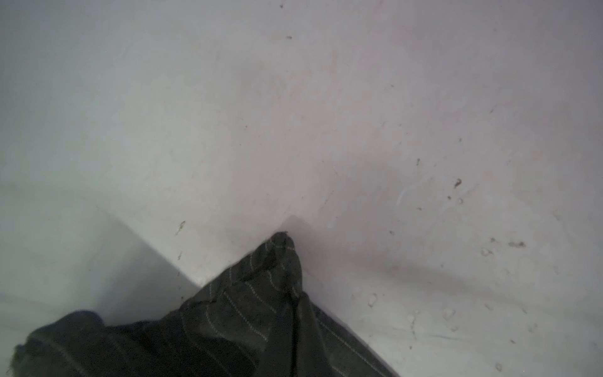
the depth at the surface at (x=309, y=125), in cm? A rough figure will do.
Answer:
10
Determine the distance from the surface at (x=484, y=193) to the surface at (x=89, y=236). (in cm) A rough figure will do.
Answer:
19
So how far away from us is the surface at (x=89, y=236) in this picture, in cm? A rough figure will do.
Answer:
11
